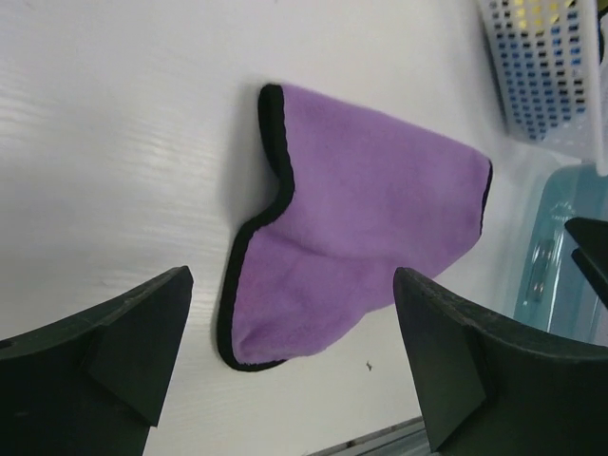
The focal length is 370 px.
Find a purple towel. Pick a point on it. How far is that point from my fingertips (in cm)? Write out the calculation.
Where the fingertips would meet: pixel (292, 273), depth: about 14.9 cm
Purple towel: pixel (381, 195), depth: about 31.3 cm
Forward = object depth - fingertip depth = 31.3 - 14.9 = 16.4 cm
Right of the fingertips: about 6.9 cm
Down from the fingertips: about -4.8 cm
Straight-line distance = sqrt(forward^2 + right^2 + down^2) = sqrt(16.4^2 + 6.9^2 + (-4.8)^2) = 18.4 cm
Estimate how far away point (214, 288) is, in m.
0.223
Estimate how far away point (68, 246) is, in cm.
17.1
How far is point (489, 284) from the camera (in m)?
0.488
